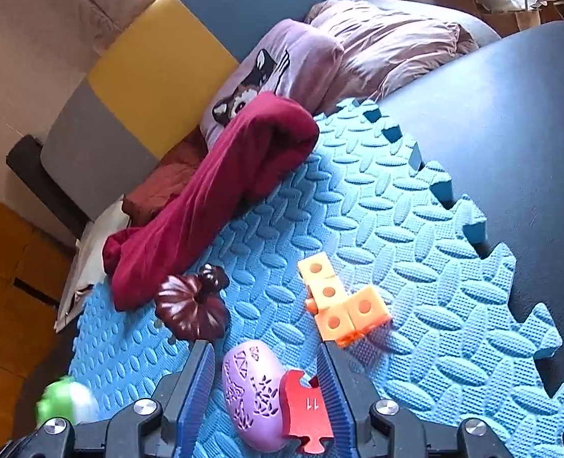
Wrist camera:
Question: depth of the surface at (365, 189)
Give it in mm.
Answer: around 241 mm

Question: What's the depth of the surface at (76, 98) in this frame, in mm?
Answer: around 755 mm

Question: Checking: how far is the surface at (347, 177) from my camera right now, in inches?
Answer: around 10.2 in

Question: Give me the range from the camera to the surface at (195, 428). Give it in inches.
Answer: around 2.9 in

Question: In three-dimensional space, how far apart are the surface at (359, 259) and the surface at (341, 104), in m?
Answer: around 0.215 m

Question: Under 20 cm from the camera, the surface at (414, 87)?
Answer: no

